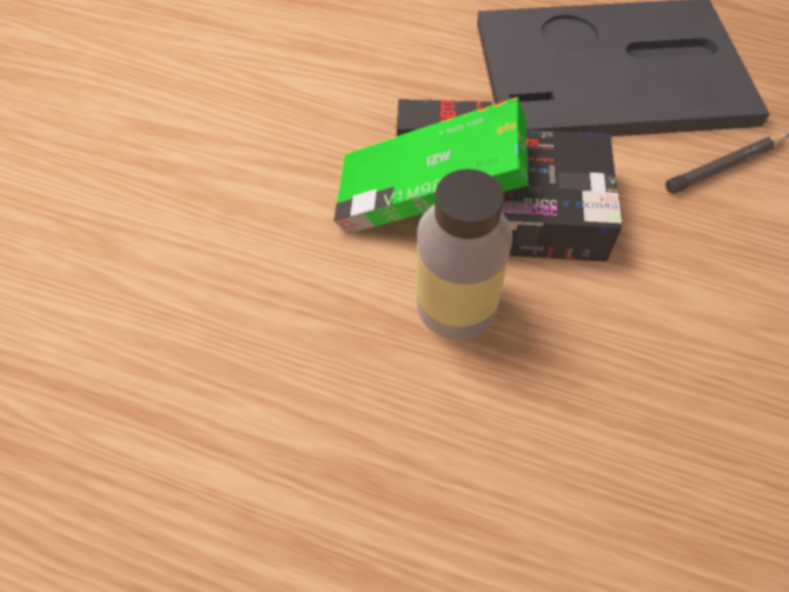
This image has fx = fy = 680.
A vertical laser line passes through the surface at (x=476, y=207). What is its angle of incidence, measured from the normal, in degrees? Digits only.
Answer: 0
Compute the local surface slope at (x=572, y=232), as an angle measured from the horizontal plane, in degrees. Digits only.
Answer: 90
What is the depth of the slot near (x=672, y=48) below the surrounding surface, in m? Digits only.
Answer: 0.007
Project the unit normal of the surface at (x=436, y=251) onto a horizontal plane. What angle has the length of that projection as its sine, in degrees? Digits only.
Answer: 63
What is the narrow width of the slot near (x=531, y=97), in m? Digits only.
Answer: 0.008
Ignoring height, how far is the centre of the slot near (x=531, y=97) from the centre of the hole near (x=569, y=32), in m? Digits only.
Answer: 0.074
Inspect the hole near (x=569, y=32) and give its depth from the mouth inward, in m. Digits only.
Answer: 0.004
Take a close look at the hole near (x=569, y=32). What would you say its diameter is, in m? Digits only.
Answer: 0.041
